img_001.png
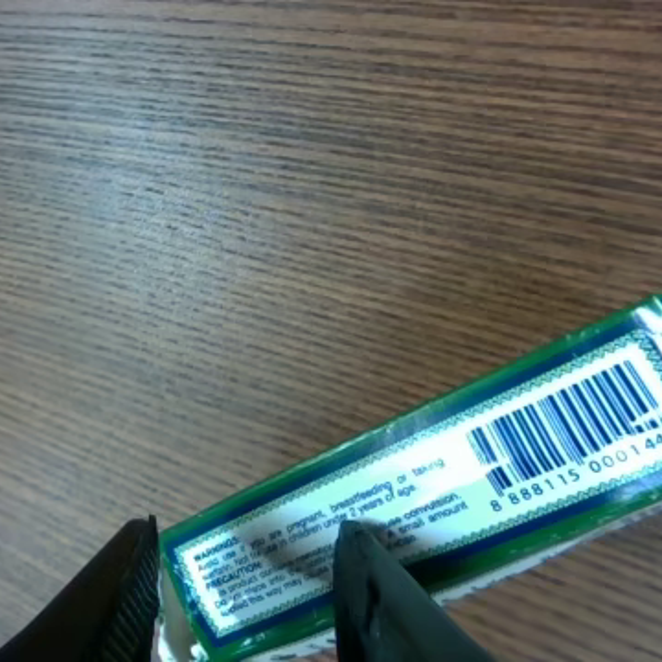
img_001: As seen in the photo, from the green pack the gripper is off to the left.
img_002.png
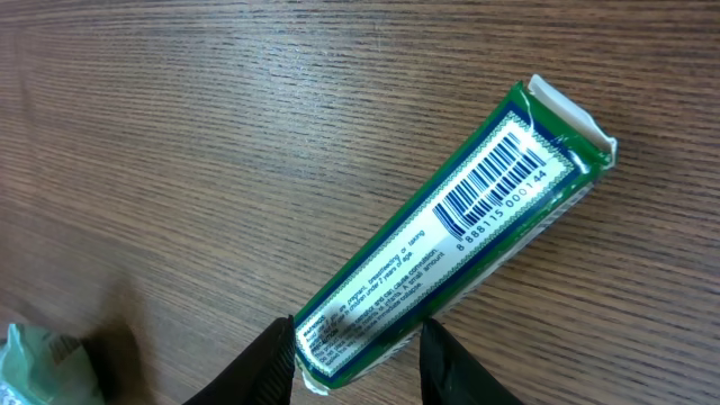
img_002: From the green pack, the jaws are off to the left as seen in the photo.
